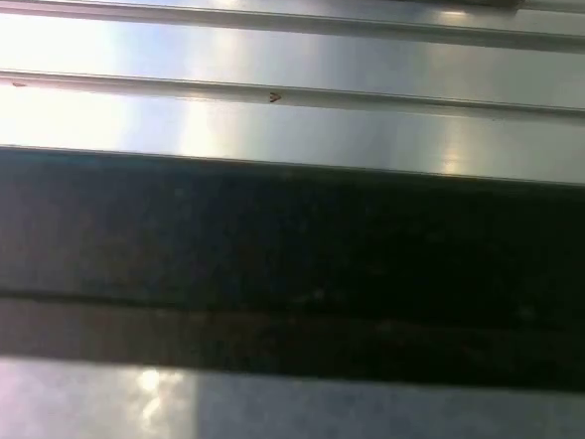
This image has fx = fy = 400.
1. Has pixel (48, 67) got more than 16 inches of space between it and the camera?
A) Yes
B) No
B
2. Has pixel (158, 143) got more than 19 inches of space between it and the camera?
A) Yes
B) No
B
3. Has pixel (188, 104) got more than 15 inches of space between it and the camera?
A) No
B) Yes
A
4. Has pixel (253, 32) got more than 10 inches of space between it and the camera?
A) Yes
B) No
B
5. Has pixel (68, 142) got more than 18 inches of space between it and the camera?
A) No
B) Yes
A
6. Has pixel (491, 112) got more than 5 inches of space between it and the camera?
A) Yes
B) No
A
